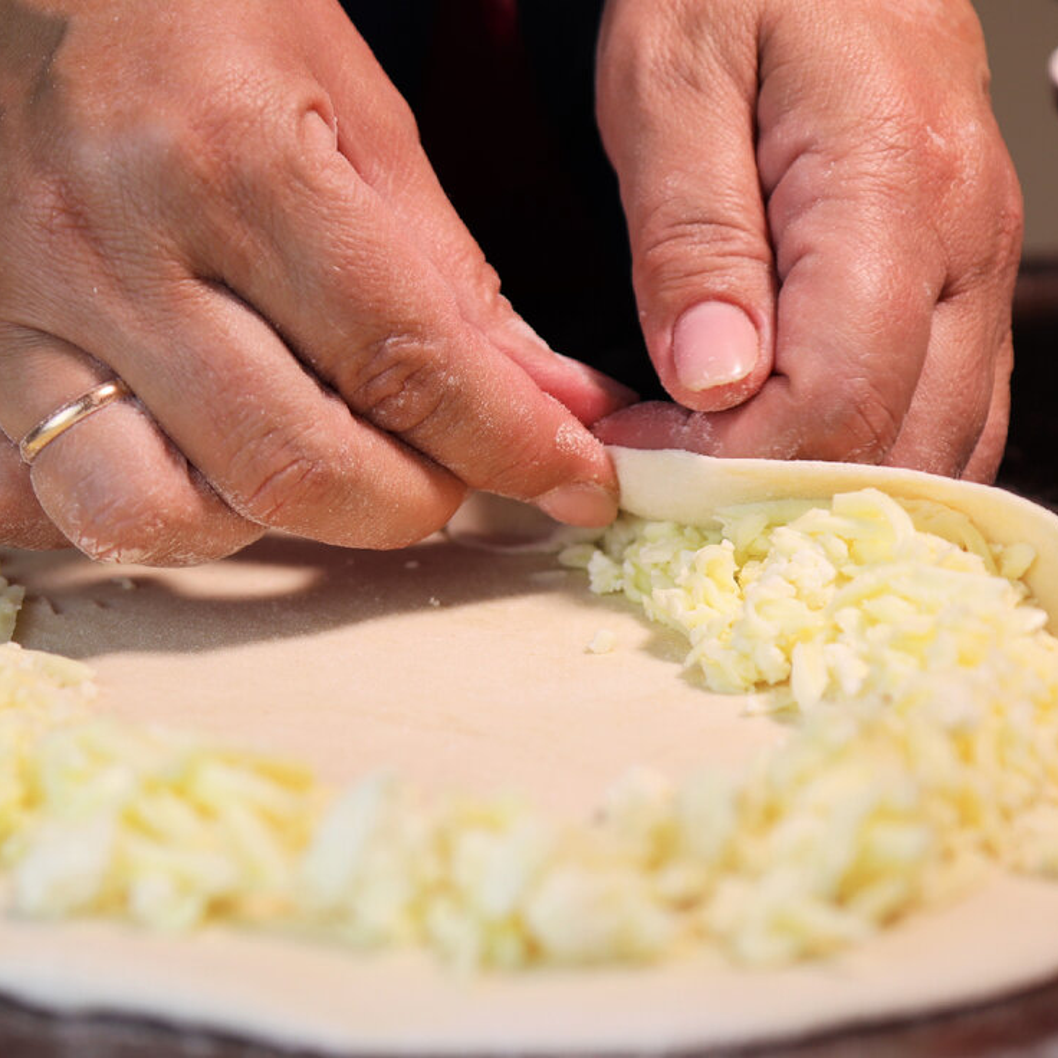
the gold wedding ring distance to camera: 0.346 m
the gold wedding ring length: 0.019 m
